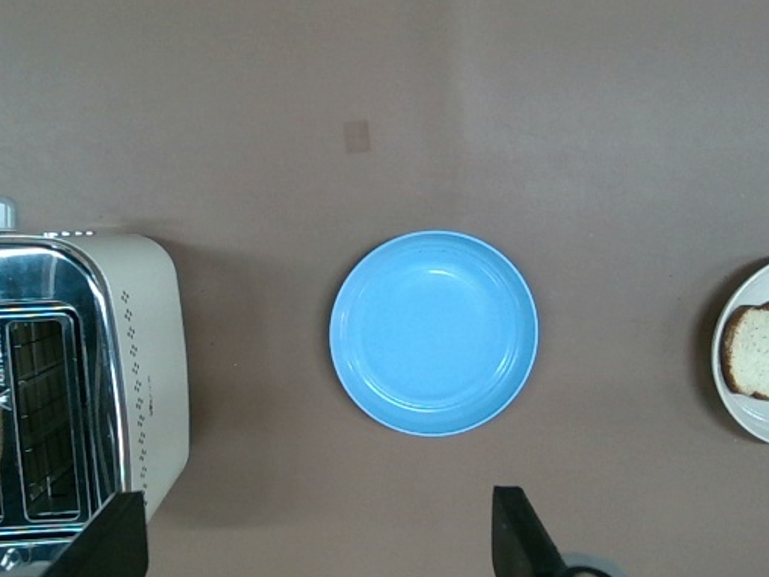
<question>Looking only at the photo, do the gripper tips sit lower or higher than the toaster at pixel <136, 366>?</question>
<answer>lower</answer>
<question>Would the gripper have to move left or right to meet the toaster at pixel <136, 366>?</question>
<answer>left</answer>
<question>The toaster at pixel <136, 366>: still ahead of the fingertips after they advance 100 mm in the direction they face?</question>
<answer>yep</answer>
